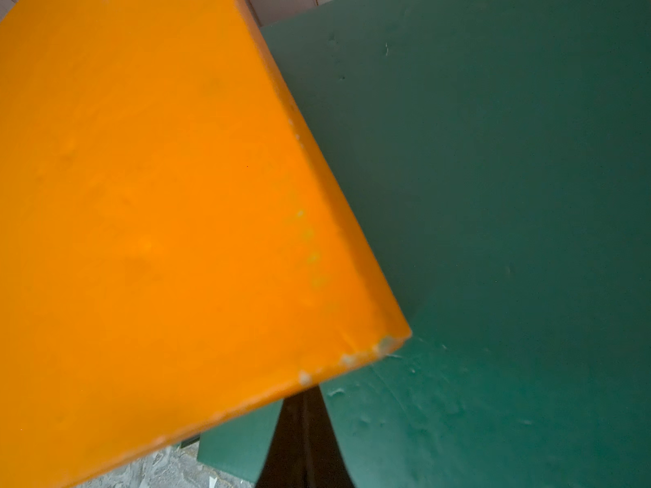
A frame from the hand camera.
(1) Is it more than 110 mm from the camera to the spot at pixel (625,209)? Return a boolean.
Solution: True
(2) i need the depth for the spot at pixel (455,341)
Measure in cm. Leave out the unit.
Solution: 15.0
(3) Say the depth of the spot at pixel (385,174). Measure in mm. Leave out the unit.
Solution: 182
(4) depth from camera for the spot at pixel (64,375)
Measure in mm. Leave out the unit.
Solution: 78
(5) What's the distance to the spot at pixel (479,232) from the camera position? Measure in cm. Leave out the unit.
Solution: 15.8
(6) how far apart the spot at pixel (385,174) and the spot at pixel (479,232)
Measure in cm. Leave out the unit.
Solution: 6.3
